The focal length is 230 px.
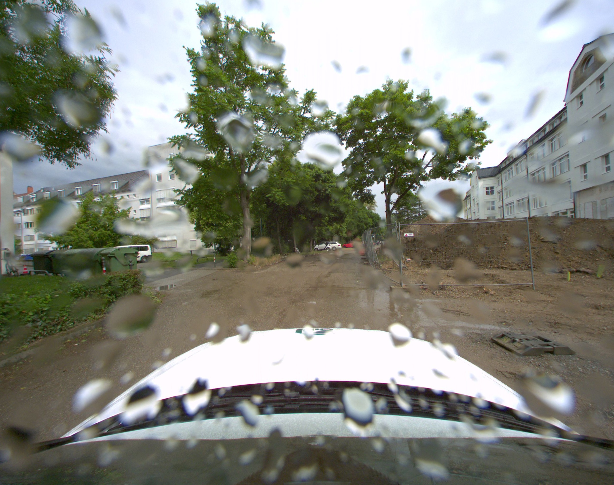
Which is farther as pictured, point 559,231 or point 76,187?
point 76,187

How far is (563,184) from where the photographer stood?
35.1 m

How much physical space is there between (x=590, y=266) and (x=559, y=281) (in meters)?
3.04

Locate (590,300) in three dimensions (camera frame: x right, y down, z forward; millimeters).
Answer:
(6194, 1299, 5094)

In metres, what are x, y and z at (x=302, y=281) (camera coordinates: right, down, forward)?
(-0.35, 1.56, 8.91)

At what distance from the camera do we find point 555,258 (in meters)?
9.05

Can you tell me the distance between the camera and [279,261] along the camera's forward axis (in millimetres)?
17714

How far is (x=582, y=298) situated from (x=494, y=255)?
5.53 meters

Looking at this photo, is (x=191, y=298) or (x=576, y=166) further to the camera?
(x=576, y=166)

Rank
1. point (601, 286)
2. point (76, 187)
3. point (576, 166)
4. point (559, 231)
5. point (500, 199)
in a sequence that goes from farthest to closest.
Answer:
point (500, 199) → point (76, 187) → point (576, 166) → point (559, 231) → point (601, 286)

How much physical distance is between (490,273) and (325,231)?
1425 inches

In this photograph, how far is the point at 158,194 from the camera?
137 ft

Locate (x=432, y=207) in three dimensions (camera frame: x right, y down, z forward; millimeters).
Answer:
(36435, -10127, 69087)

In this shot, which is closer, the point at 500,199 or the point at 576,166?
the point at 576,166

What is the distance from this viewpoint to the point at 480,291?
632cm

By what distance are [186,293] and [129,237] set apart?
31391 mm

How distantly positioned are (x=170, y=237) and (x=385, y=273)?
42187 mm

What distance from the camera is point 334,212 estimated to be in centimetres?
2708

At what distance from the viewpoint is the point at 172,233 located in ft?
140

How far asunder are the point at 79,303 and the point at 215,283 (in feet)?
16.1

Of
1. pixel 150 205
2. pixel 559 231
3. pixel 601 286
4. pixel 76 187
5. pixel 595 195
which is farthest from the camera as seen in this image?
pixel 76 187

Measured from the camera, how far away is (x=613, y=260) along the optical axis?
8276mm

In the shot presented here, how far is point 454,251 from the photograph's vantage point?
12.4m
